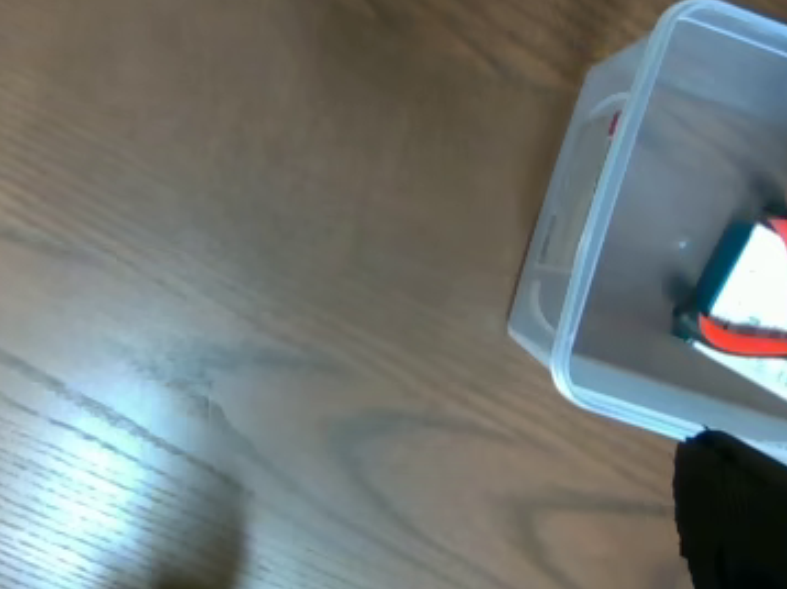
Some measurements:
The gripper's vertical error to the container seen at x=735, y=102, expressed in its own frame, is 4.4 centimeters down.
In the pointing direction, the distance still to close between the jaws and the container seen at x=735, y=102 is 31.4 centimeters.
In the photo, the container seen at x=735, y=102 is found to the right of the gripper.
